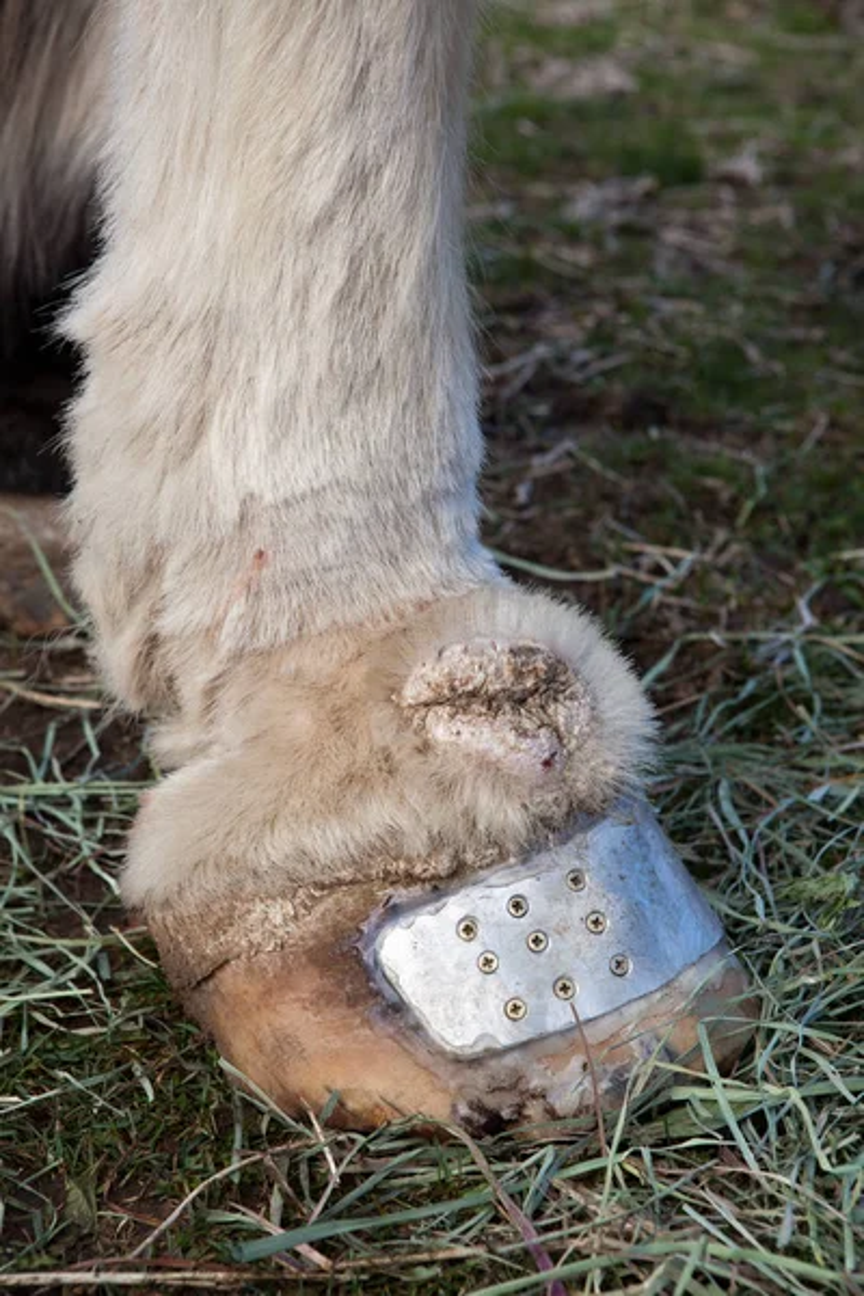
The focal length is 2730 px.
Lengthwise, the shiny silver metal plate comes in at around 8 cm.
